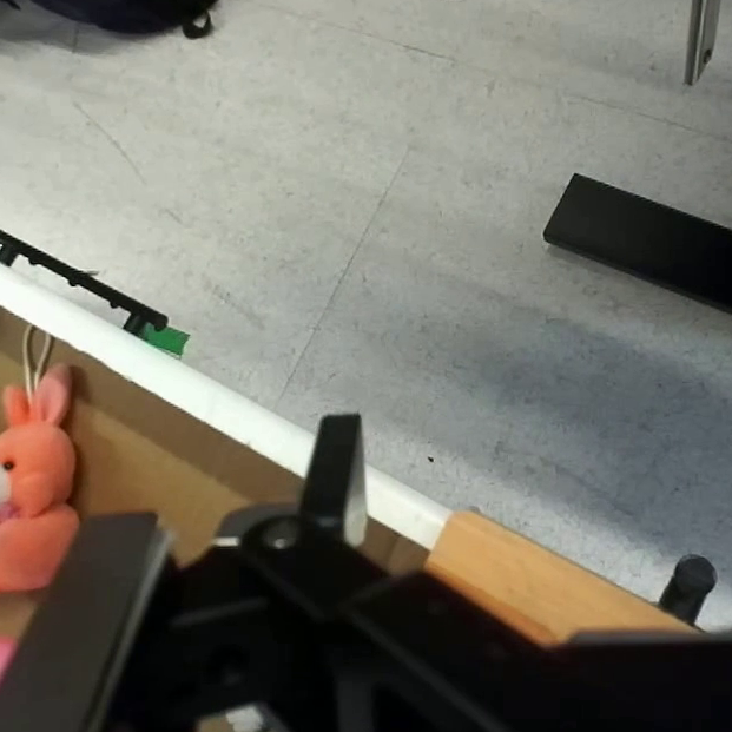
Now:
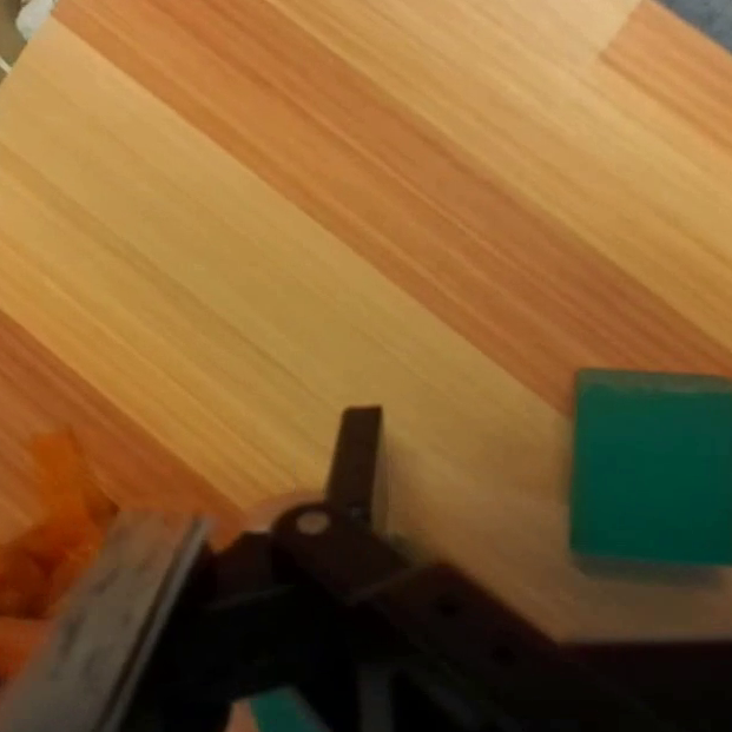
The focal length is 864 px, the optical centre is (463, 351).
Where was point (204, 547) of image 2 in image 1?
on the gripper
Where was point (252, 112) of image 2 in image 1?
out of view
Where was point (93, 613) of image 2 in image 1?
on the gripper
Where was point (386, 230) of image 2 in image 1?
out of view
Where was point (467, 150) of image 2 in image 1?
out of view
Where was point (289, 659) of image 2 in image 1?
on the gripper
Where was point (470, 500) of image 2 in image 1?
out of view
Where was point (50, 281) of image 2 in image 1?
out of view
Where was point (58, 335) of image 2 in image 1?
out of view
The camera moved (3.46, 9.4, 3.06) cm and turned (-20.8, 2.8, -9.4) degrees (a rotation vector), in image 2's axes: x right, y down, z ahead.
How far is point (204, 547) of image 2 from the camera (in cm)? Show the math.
In image 1: it moves with the camera, so can't triangulate
Depth by eye ≈ 11.4 cm
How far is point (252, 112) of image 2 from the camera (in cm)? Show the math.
In image 1: out of view, so can't triangulate
Depth by eye ≈ 18.9 cm
